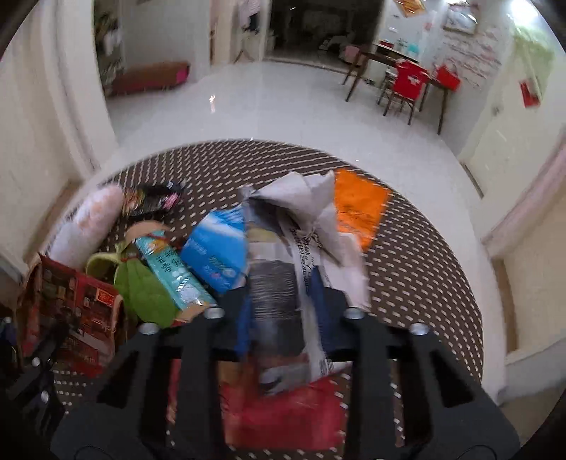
Q1. What's the distance between the blue tissue pack at x=219, y=251 and the teal wrapper at x=173, y=272, in cm?
A1. 4.3 cm.

Q2. How far away does the orange sheet at x=357, y=209 sit from the point where this was shot, in cm?
A2. 21.2 cm.

Q3. Estimate the distance that separates the orange sheet at x=357, y=209 and pixel x=383, y=144. Answer in cm.
A3. 194.4 cm.

